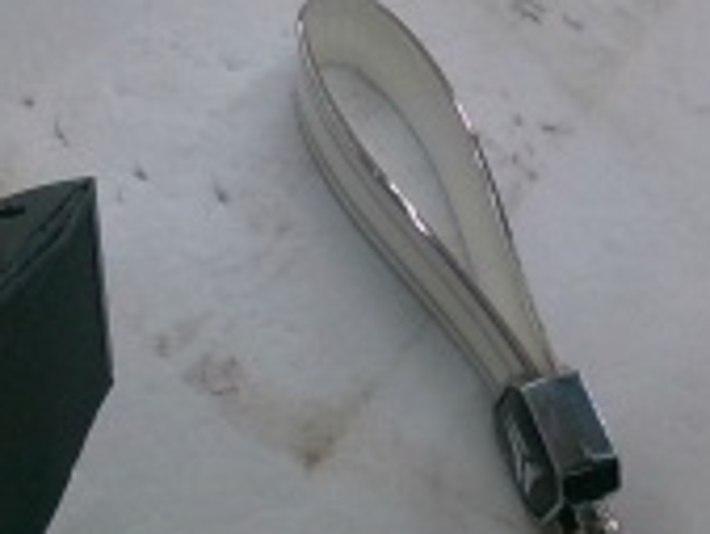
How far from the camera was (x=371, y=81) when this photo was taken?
164mm

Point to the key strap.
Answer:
(409,170)

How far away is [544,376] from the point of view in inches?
4.76

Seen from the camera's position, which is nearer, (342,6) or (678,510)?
(678,510)

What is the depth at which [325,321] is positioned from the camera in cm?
14.0

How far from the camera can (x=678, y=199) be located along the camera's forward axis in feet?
0.516

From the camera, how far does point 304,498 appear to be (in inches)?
4.96

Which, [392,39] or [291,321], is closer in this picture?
[291,321]

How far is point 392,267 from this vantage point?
0.144 meters

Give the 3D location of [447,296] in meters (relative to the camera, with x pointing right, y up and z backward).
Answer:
(0.014, -0.004, -0.136)

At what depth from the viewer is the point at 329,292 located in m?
0.142

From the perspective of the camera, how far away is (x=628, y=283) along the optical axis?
14.8 cm

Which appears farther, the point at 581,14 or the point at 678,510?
the point at 581,14

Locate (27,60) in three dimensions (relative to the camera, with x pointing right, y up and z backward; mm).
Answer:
(-58, 37, -160)

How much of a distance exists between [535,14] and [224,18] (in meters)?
0.060

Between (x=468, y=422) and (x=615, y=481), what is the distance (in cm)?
2.4

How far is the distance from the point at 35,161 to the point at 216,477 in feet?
0.203

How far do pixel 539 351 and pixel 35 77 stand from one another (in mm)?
99
